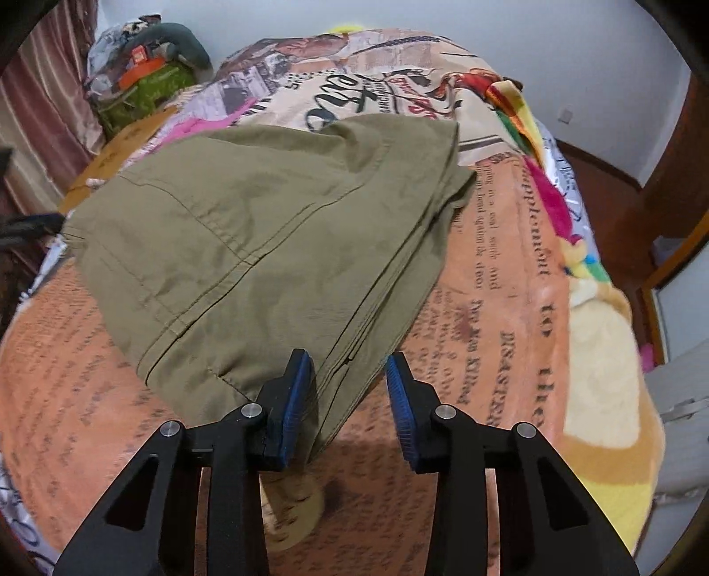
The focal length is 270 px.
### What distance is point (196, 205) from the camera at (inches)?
around 5.8 inches

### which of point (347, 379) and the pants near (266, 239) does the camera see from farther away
the pants near (266, 239)

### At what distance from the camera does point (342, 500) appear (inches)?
around 3.5 inches

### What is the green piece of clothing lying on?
A blanket with printed text

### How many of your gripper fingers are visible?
Two

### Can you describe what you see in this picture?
A folded olive-green garment lies on a bed covered with a printed blanket, with my two gripper fingers in front of it and a pale wall behind.

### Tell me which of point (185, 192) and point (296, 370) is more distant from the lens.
point (185, 192)

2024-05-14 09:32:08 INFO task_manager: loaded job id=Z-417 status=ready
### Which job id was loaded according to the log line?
Z-417

